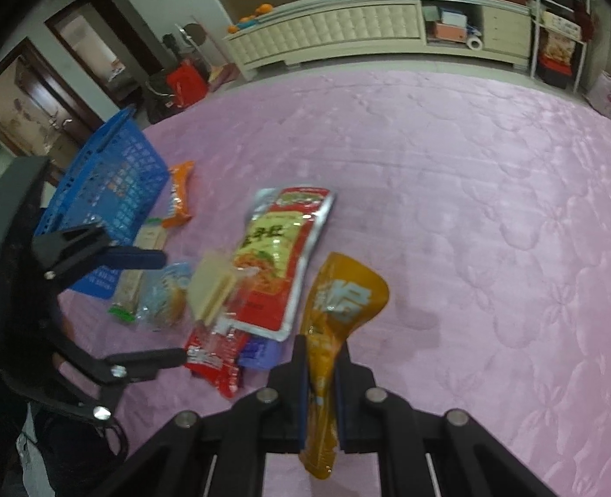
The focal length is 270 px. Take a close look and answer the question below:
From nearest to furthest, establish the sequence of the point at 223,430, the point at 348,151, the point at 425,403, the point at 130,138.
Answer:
the point at 223,430 → the point at 425,403 → the point at 348,151 → the point at 130,138

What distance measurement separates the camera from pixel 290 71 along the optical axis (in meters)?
1.29

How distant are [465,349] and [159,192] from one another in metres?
0.39

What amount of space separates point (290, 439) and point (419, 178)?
0.20m

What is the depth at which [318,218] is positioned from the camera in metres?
0.20

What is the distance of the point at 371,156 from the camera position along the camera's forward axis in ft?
0.74

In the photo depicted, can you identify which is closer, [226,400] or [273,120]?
[226,400]

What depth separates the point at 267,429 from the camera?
61 mm

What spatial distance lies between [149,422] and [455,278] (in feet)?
0.93

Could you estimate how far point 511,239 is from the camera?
15.0 cm

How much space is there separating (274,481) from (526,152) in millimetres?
344

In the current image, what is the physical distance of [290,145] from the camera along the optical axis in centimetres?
27.1

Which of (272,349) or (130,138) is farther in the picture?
(130,138)

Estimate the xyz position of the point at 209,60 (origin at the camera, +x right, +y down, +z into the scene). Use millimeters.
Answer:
(-730, -1432, 1547)

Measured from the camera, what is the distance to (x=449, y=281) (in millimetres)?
155

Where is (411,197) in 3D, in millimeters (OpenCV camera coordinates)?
(82, -41, 194)

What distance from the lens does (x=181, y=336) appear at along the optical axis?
0.673 feet
